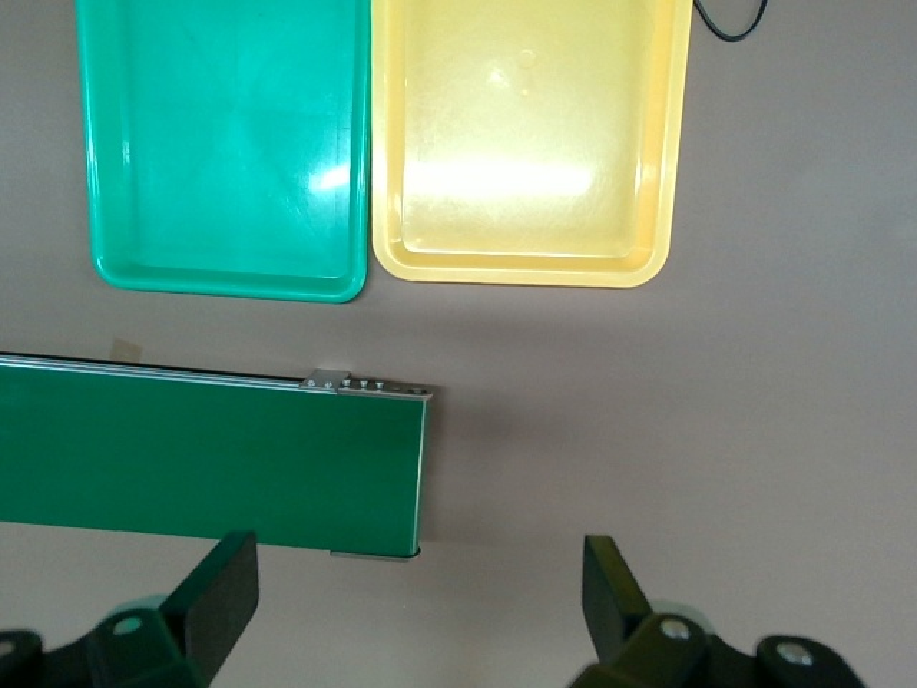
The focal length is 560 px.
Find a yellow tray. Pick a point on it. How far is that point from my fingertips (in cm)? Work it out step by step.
Where the fingertips would meet: pixel (425, 548), depth ≈ 16.4 cm
Yellow tray: pixel (526, 115), depth ≈ 49.7 cm
Ahead = object depth - fingertip depth = 49.7 - 16.4 = 33.3 cm
Right of the fingertips ≈ 6.9 cm
Down from the fingertips ≈ -26.8 cm
Total distance = √(ahead² + right² + down²) = √(33.3² + 6.9² + (-26.8)²) = 43.3 cm
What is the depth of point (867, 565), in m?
0.577
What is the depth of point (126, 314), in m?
0.538
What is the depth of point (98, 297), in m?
0.535
